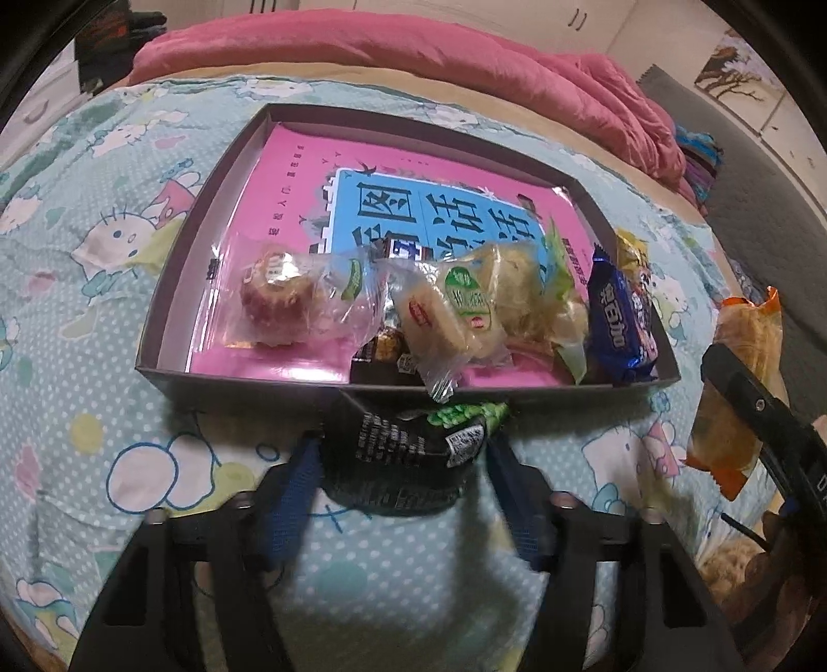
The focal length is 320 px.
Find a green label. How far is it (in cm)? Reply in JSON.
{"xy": [469, 302], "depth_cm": 11.1}
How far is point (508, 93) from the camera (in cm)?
45.0
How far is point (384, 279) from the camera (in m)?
0.130
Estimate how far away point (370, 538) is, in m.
0.109
